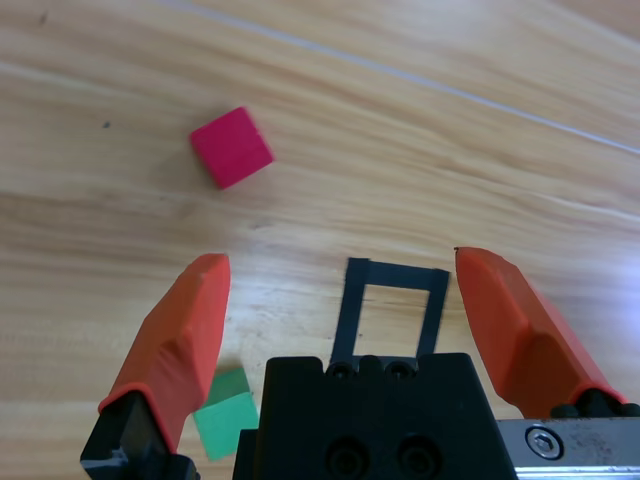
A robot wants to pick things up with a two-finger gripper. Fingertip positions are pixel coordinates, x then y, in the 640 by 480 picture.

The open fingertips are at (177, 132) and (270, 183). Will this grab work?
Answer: Yes

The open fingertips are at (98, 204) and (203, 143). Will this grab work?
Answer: No

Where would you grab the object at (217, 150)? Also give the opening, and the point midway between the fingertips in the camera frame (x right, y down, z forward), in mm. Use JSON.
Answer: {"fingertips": [[189, 173], [267, 131]], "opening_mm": 62, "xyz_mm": [-63, -64, 276]}

